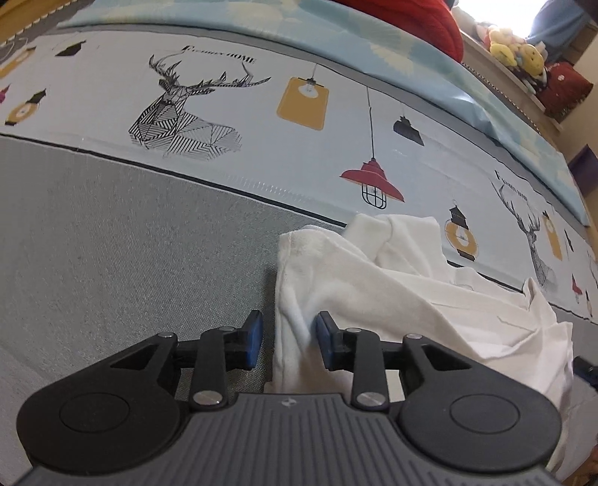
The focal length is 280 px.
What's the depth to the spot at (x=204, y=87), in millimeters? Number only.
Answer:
304
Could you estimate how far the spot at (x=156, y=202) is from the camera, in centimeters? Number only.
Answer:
21.8
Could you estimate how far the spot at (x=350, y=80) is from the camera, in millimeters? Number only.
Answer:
418
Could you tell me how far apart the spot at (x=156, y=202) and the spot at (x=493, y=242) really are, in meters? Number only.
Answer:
0.434
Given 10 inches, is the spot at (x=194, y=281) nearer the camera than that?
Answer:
Yes.
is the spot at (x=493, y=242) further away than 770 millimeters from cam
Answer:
No.
